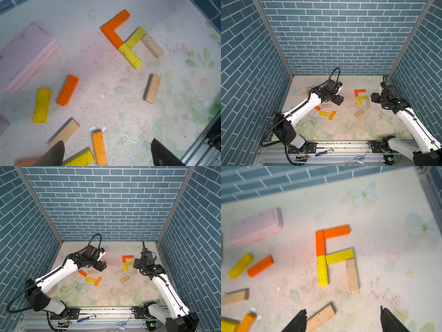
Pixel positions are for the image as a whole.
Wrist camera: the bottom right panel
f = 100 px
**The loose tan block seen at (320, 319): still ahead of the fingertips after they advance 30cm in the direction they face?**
No.

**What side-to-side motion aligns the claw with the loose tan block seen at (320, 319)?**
Left: 2.4in.

